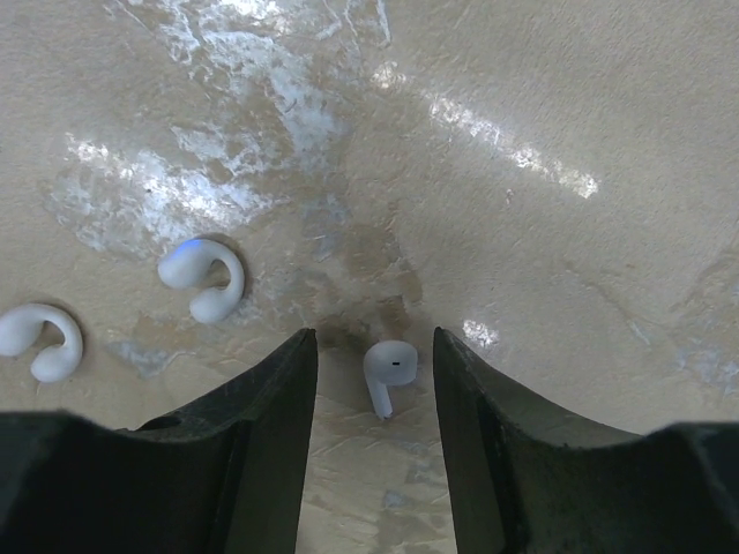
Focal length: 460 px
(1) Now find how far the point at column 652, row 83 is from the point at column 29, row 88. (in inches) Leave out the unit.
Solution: 7.3
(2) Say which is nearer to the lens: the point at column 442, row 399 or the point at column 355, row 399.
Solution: point at column 442, row 399
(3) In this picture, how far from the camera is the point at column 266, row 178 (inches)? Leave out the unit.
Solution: 5.6
